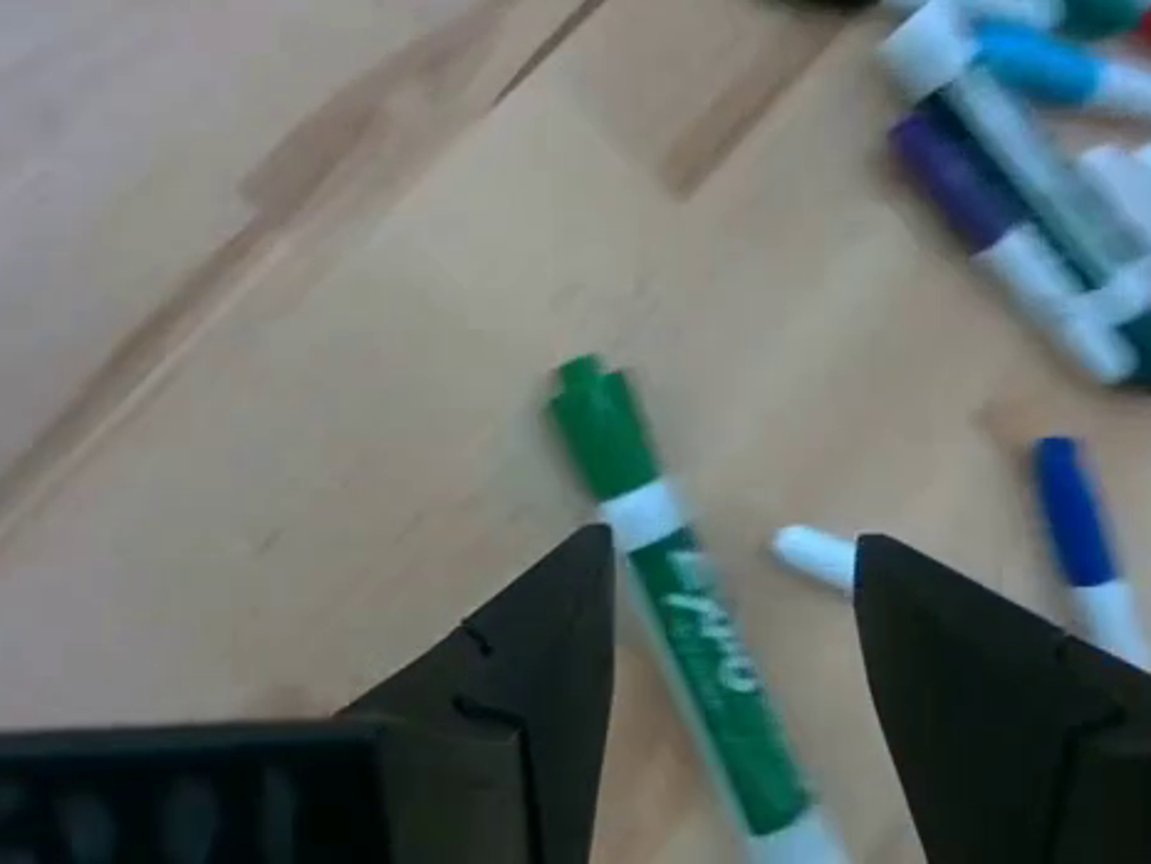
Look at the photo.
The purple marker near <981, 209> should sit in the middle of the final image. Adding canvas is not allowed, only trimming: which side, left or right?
left
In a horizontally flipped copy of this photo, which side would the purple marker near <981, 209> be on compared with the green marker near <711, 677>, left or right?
left
